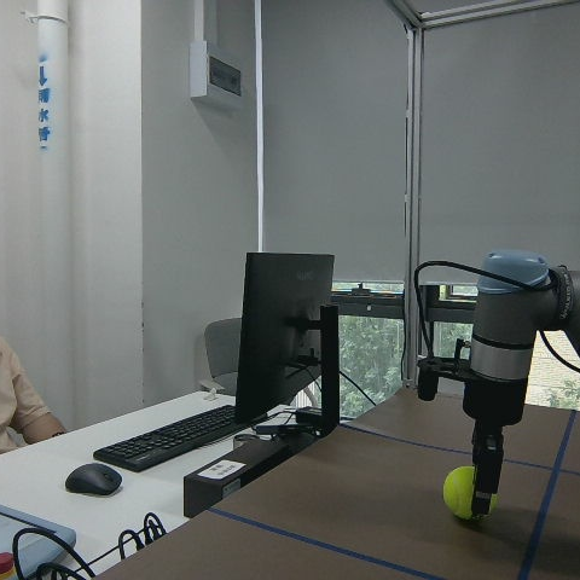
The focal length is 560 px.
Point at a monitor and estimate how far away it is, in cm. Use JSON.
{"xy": [289, 329], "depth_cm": 118.9}
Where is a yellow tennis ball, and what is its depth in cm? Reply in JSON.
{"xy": [458, 483], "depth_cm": 73.3}
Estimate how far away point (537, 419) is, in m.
1.184
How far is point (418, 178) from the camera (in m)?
1.449
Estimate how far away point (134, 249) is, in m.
2.285
